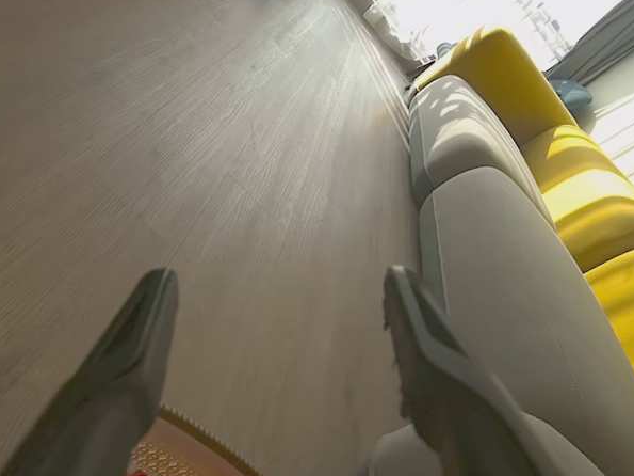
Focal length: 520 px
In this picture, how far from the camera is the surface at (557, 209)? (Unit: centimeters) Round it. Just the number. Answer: 231
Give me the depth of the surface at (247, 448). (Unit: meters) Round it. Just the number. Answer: 0.73
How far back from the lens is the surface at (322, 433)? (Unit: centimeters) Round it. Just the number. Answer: 88
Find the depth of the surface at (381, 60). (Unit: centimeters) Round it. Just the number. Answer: 332
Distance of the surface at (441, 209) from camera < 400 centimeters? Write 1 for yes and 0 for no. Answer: 1
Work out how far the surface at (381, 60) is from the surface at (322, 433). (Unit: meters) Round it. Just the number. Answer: 2.87
